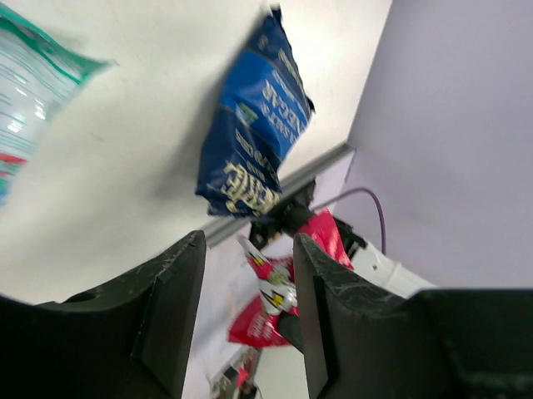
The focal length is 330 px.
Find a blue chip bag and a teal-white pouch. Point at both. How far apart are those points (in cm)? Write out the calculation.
Blue chip bag: pixel (265, 108), depth ≈ 32.0 cm
Teal-white pouch: pixel (42, 74), depth ≈ 17.2 cm
Gap in the image plane ≈ 12.4 cm
Depth gap = 32.0 - 17.2 = 14.8 cm
Straight-line distance = √(gap in the image plane² + depth gap²) = √(12.4² + 14.8²) = 19.3 cm
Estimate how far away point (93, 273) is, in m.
0.304
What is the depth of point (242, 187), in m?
0.316
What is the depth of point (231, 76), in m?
0.309
